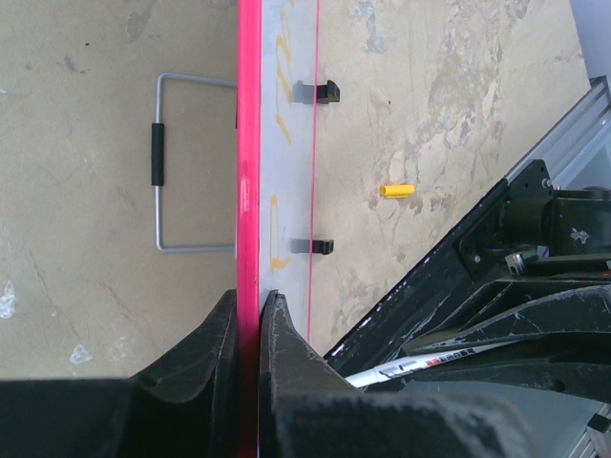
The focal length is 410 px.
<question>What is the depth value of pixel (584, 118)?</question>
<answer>Somewhere near 66.4 cm.</answer>
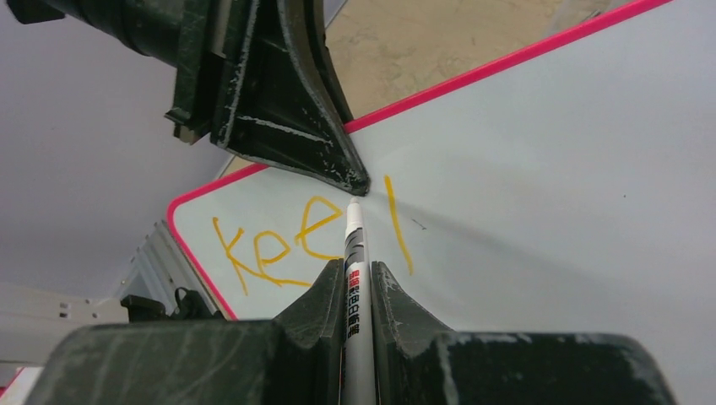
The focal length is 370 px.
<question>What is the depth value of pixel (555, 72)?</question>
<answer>Somewhere near 16.5 cm.</answer>
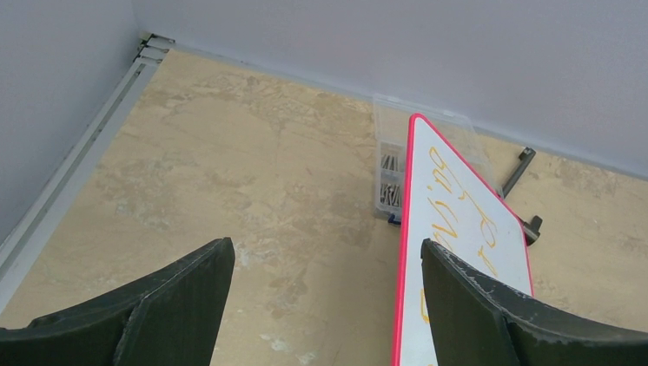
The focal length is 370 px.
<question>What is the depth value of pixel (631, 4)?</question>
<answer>Somewhere near 51.8 cm.</answer>
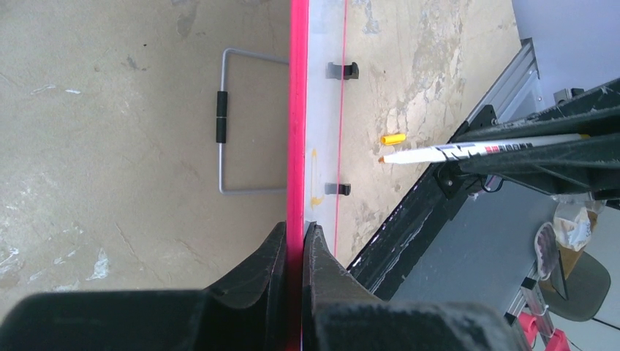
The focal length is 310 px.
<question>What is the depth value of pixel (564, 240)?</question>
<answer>Somewhere near 85.6 cm.</answer>
